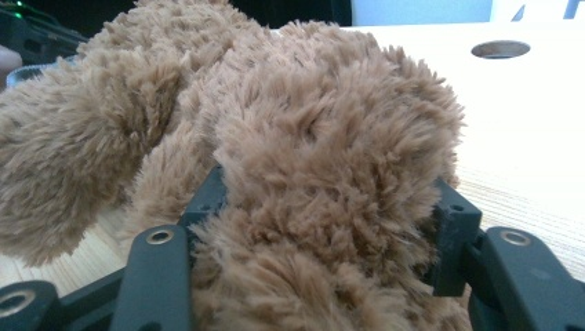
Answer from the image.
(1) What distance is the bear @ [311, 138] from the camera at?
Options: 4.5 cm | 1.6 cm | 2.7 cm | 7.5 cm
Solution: 7.5 cm
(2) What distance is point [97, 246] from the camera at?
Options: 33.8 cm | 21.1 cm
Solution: 21.1 cm
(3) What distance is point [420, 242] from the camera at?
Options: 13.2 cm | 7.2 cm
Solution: 7.2 cm
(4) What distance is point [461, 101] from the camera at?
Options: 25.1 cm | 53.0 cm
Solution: 25.1 cm
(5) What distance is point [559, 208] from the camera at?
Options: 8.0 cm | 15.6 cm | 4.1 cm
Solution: 15.6 cm
